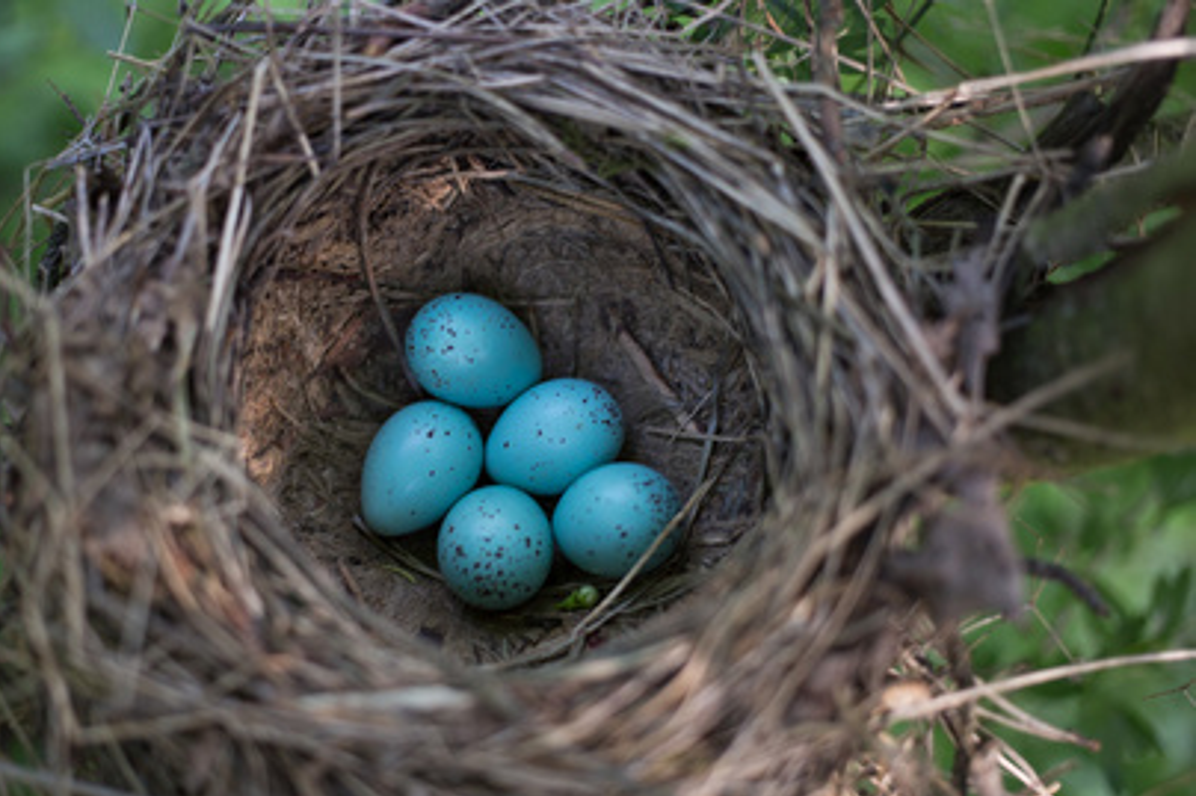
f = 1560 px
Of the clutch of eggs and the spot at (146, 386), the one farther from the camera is the clutch of eggs.
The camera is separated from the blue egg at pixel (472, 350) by 29.1cm.
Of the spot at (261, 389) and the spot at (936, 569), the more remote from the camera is the spot at (261, 389).
